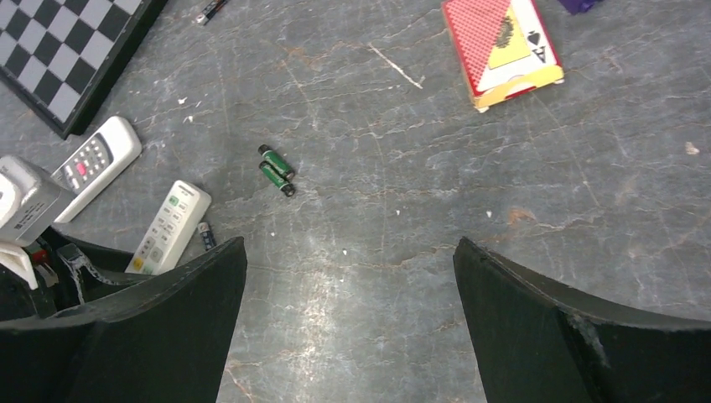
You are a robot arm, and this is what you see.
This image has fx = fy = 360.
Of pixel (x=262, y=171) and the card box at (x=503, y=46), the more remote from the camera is pixel (x=262, y=171).
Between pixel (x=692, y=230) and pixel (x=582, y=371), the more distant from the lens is pixel (x=692, y=230).
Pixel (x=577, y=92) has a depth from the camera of 28 cm.
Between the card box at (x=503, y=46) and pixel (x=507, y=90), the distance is 4 cm.
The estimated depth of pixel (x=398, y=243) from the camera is 30 cm.
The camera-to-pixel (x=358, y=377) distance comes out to 30 cm.
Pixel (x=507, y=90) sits 28 cm from the camera.
